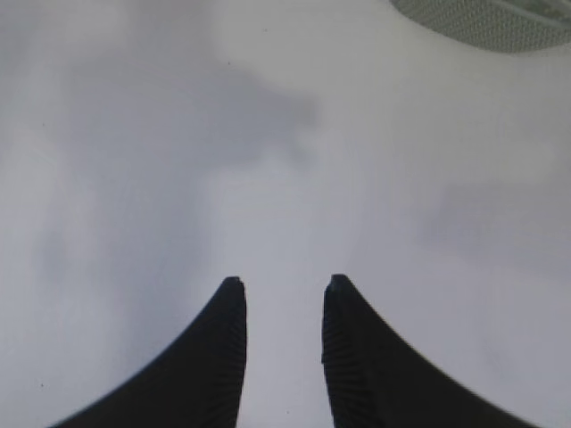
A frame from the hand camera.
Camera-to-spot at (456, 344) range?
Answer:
322 mm.
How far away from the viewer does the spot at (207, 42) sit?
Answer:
304 mm from the camera.
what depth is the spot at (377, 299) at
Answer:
I'd say 315 mm.
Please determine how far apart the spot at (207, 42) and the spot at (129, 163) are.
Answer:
Roughly 99 mm in a straight line.
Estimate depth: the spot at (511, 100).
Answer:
Estimated at 337 mm.
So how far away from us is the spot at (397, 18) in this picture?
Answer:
Close to 325 mm.
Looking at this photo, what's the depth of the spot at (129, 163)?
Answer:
293 mm or so.
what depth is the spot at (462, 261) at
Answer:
Approximately 326 mm.
